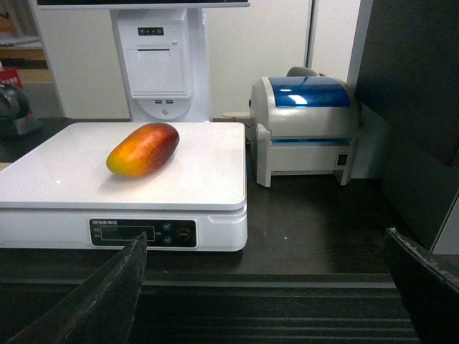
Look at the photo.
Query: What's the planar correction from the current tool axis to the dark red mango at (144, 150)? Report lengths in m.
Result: 0.128 m to the left / 0.085 m down
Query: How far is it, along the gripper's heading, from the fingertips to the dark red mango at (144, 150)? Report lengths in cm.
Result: approximately 26.3 cm
